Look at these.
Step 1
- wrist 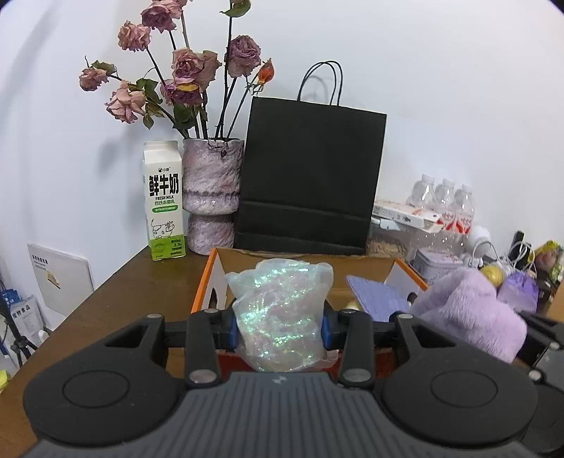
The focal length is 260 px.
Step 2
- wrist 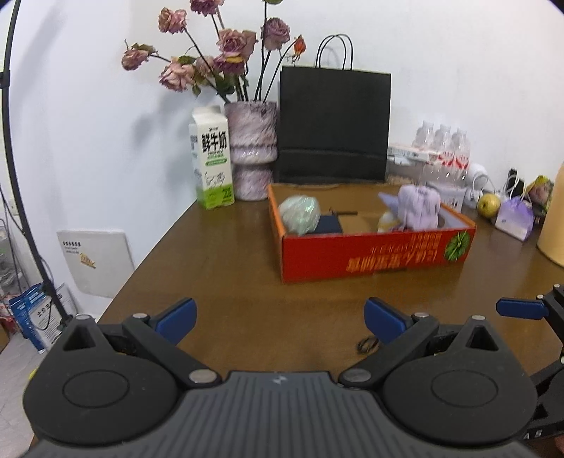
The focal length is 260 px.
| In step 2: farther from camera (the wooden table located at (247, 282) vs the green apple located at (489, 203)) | green apple |
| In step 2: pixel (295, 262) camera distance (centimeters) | 33.3 |
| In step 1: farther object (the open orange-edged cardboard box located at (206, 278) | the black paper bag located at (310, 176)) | black paper bag |
